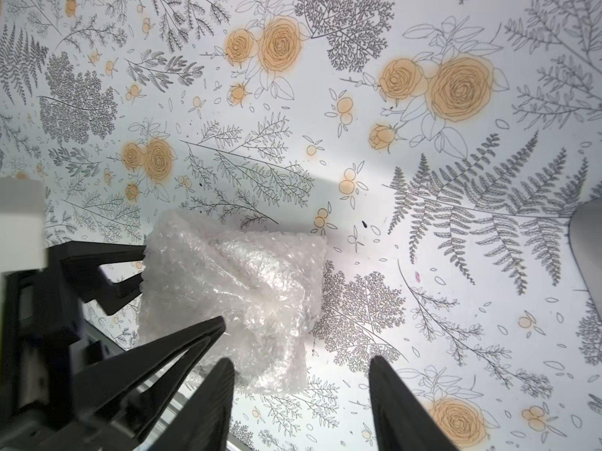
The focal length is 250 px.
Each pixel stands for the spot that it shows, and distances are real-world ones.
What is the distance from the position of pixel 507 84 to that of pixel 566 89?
0.031 m

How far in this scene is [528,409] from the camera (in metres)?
0.184

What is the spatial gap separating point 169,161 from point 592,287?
364 millimetres

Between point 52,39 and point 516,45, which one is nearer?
point 516,45

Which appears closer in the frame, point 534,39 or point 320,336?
point 534,39

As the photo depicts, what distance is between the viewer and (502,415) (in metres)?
0.190

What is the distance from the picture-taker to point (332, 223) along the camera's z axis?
21.9cm

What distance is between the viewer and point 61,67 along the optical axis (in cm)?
31.9

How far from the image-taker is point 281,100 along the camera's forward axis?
8.82 inches

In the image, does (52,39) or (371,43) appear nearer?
(371,43)

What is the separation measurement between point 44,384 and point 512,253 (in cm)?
28.1

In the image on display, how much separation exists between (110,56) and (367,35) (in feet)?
0.946

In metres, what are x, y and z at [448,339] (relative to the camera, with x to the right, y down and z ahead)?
(0.115, 0.083, 0.197)

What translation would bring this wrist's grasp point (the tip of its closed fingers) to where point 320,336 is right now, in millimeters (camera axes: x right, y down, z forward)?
(19, 45, 139)

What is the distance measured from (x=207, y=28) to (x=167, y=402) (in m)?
0.291

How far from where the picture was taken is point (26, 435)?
0.351 ft

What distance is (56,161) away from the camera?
34.2 cm

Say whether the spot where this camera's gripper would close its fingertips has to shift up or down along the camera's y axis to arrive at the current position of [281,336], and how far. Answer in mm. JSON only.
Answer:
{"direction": "down", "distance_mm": 24}

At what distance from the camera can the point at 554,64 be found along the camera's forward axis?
161 mm

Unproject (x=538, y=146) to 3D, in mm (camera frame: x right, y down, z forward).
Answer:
(155, -48, 167)

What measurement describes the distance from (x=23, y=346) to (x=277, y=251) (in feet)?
0.458

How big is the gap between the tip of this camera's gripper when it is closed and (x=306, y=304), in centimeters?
8.9

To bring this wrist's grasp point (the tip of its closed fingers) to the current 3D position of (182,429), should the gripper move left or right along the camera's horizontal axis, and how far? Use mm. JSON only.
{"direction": "left", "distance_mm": 29}

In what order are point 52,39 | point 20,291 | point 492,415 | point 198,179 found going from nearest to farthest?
1. point 20,291
2. point 492,415
3. point 198,179
4. point 52,39

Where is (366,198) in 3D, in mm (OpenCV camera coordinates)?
(54, -20, 208)

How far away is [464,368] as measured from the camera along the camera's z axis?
19.6 cm

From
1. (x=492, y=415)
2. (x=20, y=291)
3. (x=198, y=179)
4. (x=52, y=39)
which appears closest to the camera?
(x=20, y=291)
